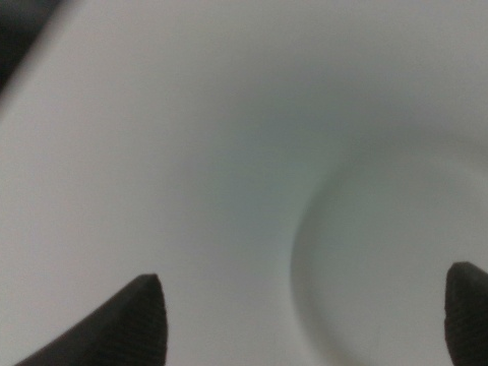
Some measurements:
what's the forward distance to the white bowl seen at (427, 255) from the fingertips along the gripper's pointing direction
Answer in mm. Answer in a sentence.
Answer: In the pointing direction, the distance still to close between the jaws and the white bowl seen at (427, 255) is 187mm.
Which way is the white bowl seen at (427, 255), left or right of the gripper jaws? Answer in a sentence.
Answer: To reach the white bowl seen at (427, 255), the hand has to go right.
